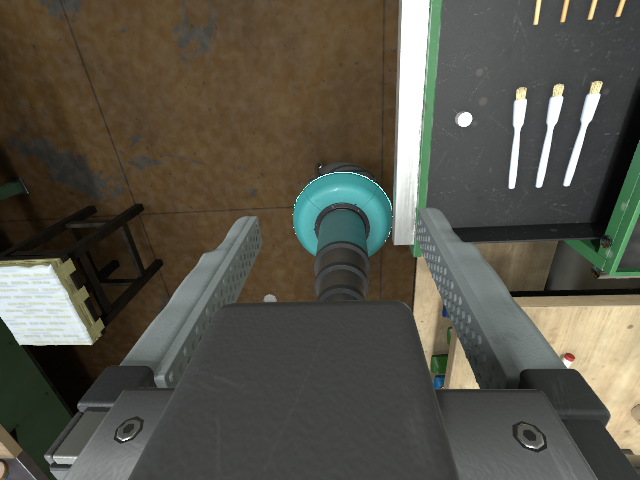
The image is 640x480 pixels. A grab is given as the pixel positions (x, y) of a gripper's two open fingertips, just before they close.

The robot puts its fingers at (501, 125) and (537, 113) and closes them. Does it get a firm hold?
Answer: Yes

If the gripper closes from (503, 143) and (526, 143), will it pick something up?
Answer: Yes

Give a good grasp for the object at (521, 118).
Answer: [[504, 143], [526, 139]]

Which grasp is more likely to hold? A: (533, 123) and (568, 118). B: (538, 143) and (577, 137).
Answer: A

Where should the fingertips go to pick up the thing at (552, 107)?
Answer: [[529, 140], [566, 137]]

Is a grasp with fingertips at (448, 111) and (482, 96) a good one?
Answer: No

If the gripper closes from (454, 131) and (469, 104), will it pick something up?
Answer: Yes

